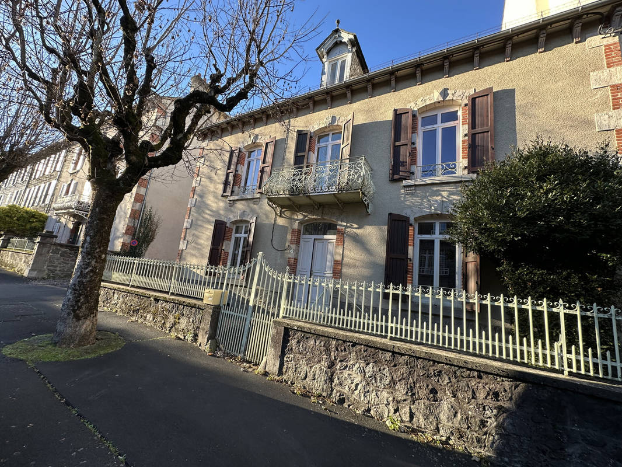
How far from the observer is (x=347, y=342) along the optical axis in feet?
12.9

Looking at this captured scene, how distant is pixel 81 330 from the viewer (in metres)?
4.48

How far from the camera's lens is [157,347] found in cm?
504

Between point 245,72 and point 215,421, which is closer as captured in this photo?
point 215,421

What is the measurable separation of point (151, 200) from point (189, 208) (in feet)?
12.2

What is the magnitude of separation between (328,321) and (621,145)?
6.82 meters

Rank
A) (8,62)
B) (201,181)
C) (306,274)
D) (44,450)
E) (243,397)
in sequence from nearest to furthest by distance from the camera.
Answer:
(44,450), (243,397), (8,62), (306,274), (201,181)

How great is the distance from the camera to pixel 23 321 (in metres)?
5.50

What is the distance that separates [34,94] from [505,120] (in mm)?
9689

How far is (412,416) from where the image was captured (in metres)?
3.32

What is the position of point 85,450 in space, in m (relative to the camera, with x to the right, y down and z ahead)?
(-2.01, 1.94, 2.31)

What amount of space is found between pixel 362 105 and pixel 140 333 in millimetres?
8865

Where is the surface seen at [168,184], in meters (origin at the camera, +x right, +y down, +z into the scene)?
(-7.89, -2.73, 14.30)

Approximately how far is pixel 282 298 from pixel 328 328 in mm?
1079

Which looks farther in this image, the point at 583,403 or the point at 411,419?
the point at 411,419

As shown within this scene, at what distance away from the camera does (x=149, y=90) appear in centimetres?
485

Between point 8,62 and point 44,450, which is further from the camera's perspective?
point 8,62

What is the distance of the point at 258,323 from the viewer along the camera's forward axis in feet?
16.3

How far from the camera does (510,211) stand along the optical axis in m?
4.31

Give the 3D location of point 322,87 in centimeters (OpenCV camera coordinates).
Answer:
(40, -515, 915)

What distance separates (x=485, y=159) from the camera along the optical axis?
6.21 meters

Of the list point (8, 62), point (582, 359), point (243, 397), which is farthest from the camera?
point (8, 62)

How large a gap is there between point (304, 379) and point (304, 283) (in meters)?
1.51
